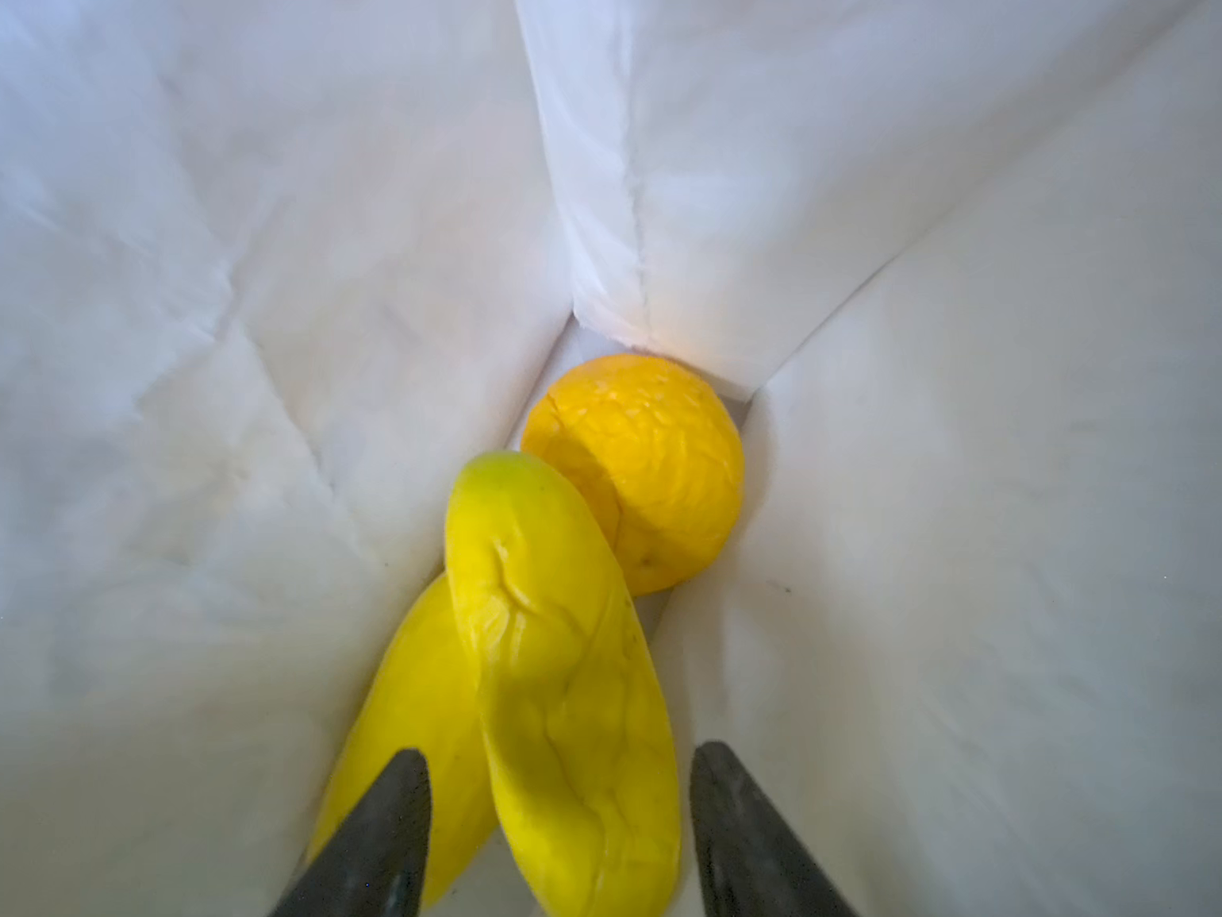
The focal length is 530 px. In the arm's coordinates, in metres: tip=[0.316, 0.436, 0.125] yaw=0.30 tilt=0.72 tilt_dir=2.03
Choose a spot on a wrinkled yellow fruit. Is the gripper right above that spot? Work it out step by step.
Wrinkled yellow fruit: at (570, 699)
Spot straight below the gripper: (567, 751)
Error right in the picture ≈ 0.001 m
Error up in the picture ≈ 0.010 m
Picture right, in the arm's axes = (cos(yaw), sin(yaw)) = (cos(0.30), sin(0.30)) = (0.955, 0.296)
Picture up, in the arm's axes = (-sin(yaw), cos(yaw)) = (-0.296, 0.955)
Move = error right × picture right + error up × picture up = 0.001 × (0.955, 0.296) + 0.010 × (-0.296, 0.955) = (-0.002, 0.010) m
New position = tip + move = (0.316, 0.436) + (-0.002, 0.010) = (0.314, 0.446) m
Length of the move = √((-0.002)² + 0.010²) = 0.010 m
Lined up (within 0.02 m)? 0.010 < 0.02, so yes
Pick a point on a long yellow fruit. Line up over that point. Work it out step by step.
Long yellow fruit: at (422, 705)
Spot straight below the gripper: (567, 751)
Error right in the picture ≈ -0.049 m
Error up in the picture ≈ 0.001 m
Picture right, in the arm's axes = (cos(yaw), sin(yaw)) = (cos(0.30), sin(0.30)) = (0.955, 0.296)
Picture up, in the arm's axes = (-sin(yaw), cos(yaw)) = (-0.296, 0.955)
Move = error right × picture right + error up × picture up = -0.049 × (0.955, 0.296) + 0.001 × (-0.296, 0.955) = (-0.047, -0.014) m
New position = tip + move = (0.316, 0.436) + (-0.047, -0.014) = (0.269, 0.422) m
Length of the move = √((-0.047)² + (-0.014)²) = 0.049 m
Lined up to begin with (within 0.02 m)? 0.049 ≥ 0.02, so no
